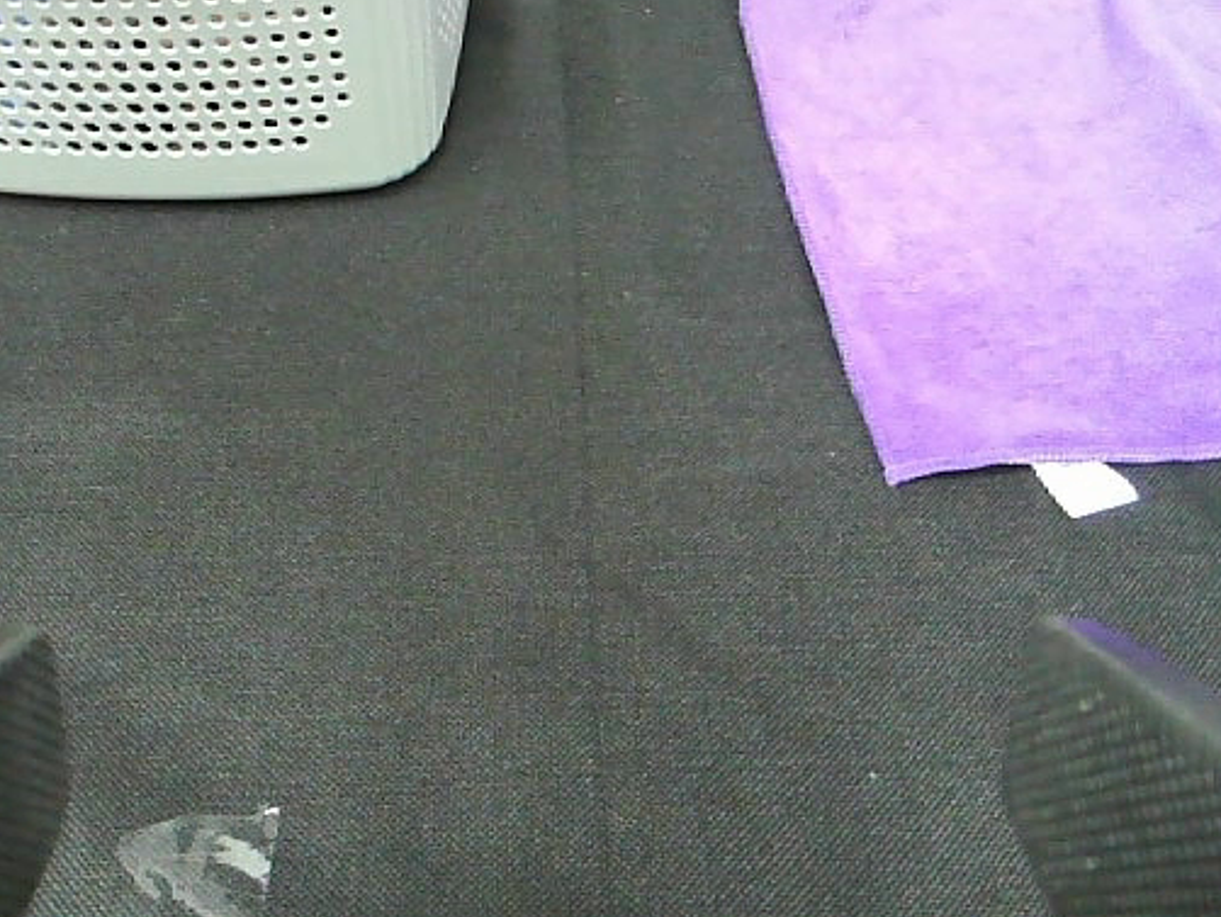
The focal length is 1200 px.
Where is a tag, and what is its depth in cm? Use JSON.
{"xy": [1090, 490], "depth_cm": 37.5}
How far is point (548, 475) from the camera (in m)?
0.377
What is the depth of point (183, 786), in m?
0.315
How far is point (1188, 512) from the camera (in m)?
0.369
